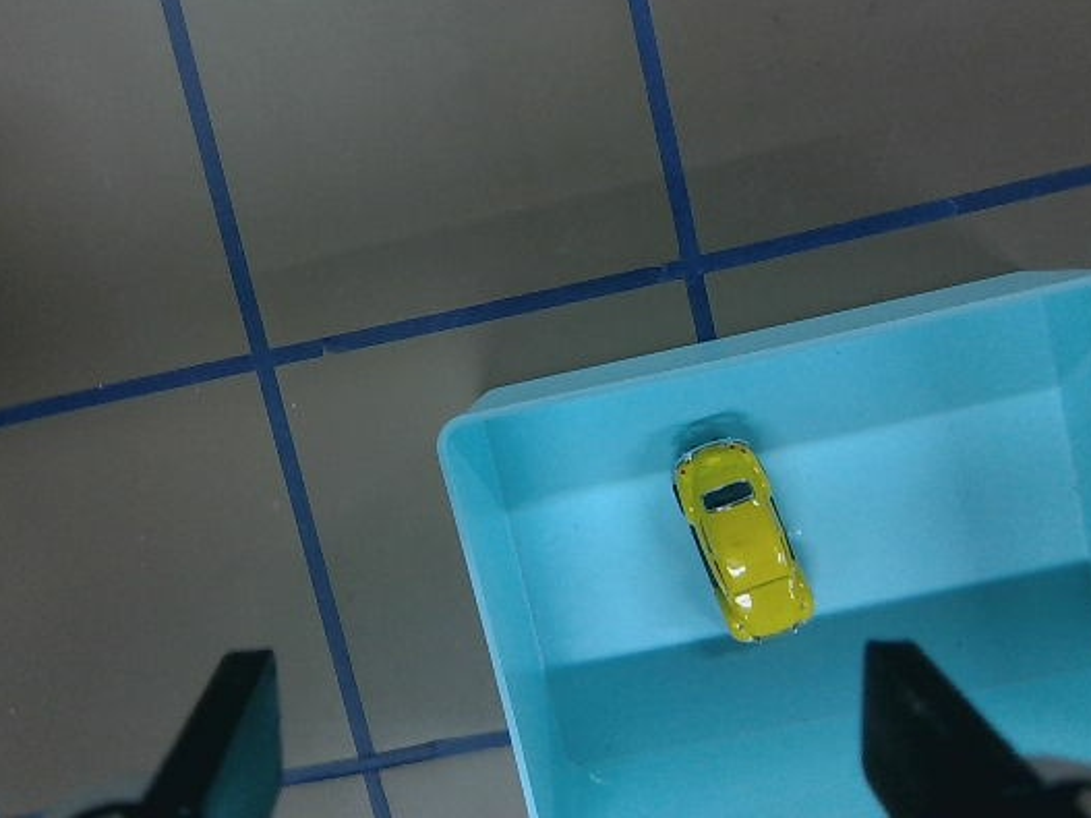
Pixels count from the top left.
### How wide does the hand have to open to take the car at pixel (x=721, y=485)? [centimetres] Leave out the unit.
4.4

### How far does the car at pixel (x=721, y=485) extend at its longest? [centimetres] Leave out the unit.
10.8

